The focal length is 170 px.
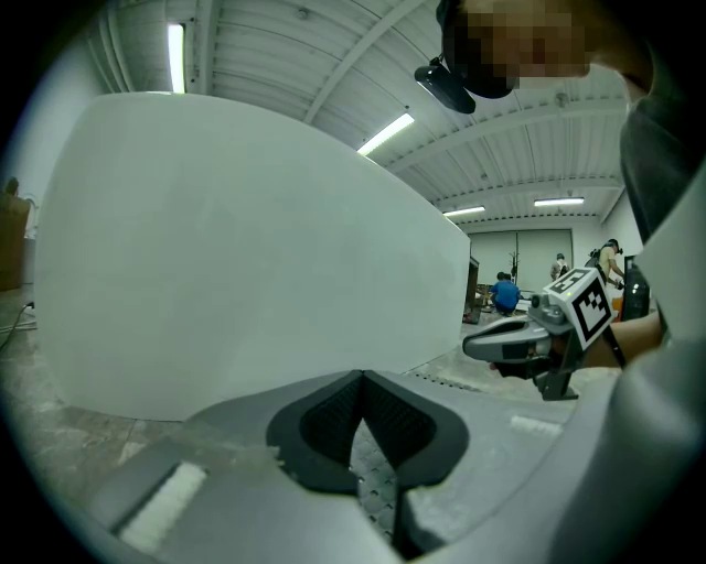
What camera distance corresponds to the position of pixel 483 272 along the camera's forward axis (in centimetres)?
460.4

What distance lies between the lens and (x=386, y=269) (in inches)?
15.33

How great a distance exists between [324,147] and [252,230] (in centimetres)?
21.1

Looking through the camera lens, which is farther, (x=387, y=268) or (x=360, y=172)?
(x=387, y=268)

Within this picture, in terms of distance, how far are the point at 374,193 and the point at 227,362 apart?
427mm

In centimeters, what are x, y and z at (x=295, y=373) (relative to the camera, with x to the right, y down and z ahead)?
(-11.5, 16.4, 27.3)

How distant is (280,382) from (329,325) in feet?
0.46

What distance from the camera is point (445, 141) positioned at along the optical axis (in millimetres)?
2035

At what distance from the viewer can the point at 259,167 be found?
20.2 centimetres

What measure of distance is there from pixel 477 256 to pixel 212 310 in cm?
624.4

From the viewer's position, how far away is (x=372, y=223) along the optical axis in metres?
0.35

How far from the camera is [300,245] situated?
26.0cm

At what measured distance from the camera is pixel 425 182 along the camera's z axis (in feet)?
11.17

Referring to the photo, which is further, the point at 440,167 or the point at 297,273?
the point at 440,167

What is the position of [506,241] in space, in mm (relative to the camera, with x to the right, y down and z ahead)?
(4688, -1368, 4096)

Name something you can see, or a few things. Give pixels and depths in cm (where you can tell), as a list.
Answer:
- tub wall [255,255]: 21.9 cm
- mat [375,485]

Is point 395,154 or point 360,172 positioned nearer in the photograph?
point 360,172

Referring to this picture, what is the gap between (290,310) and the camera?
0.854 feet
